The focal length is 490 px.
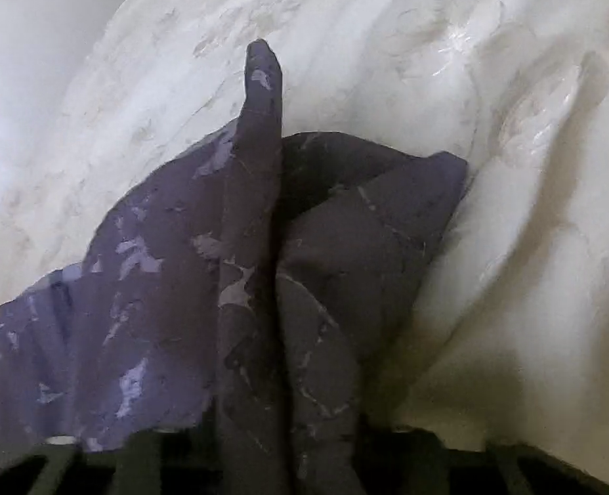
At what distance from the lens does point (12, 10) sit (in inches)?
51.14

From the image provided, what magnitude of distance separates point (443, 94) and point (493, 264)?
8.4 centimetres

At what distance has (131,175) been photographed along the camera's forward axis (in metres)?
0.410

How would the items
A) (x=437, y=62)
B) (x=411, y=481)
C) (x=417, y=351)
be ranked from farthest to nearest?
1. (x=437, y=62)
2. (x=417, y=351)
3. (x=411, y=481)

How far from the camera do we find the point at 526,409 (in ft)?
0.405

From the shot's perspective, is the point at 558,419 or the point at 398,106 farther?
the point at 398,106

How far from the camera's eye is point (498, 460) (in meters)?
0.078

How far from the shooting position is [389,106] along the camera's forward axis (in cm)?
21.4

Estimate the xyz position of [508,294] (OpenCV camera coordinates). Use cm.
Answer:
(6.2, 1.3, 13.9)

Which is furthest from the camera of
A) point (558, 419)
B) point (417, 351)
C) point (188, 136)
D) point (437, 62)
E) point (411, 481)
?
point (188, 136)

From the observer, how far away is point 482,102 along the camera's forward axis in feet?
0.578

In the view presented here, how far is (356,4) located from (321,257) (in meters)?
0.220

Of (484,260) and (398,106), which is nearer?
(484,260)

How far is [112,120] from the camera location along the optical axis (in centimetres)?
54.1

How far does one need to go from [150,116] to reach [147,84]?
0.276 ft

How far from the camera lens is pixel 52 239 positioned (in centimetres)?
50.8

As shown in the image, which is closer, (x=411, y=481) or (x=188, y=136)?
(x=411, y=481)

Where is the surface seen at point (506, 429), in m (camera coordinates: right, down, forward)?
(0.059, 0.051, 0.125)

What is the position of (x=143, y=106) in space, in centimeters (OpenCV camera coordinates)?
(-16.6, -15.1, 47.9)

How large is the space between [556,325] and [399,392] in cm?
5.5

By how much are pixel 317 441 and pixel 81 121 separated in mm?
701

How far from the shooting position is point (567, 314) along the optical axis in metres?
0.124

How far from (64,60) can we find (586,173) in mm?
1736
